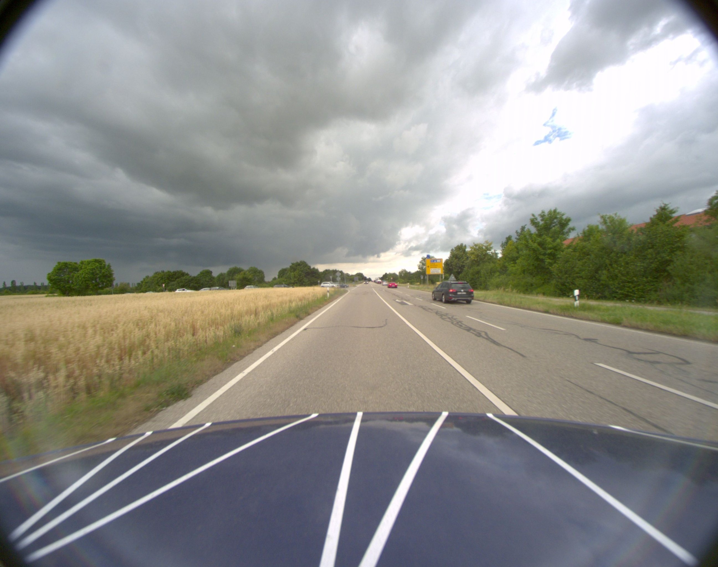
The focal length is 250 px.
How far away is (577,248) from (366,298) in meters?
19.7

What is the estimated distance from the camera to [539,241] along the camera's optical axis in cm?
2472

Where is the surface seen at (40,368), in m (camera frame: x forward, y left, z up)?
(3.66, 4.66, -1.20)

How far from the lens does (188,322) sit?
6.90 m

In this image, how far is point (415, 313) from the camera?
12573 millimetres

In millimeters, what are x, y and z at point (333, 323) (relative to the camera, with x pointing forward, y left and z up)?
(10002, 1078, -1467)

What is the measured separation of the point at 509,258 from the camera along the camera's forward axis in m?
35.5

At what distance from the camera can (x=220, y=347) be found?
20.3 ft

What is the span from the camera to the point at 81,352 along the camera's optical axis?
4.38 metres

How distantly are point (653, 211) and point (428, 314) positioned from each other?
62.7 feet

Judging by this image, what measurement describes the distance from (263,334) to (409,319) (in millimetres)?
5894

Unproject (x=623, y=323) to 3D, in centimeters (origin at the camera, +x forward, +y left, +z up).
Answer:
(809, -844, -120)

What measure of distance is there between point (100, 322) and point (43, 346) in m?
1.42

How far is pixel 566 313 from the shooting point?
10.3 meters

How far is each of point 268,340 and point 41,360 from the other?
4.04 m

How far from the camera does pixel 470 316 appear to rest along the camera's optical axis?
11618 mm

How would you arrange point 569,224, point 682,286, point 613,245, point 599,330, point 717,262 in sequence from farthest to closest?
1. point 569,224
2. point 613,245
3. point 682,286
4. point 717,262
5. point 599,330

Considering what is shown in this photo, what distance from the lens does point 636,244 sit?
15.2m

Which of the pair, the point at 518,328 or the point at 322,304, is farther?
the point at 322,304

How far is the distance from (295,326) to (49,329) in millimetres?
5796

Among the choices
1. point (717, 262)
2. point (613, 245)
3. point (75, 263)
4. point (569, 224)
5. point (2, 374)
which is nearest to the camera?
point (2, 374)

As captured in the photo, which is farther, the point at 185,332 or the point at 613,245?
the point at 613,245

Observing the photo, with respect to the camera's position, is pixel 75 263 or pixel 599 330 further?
pixel 75 263
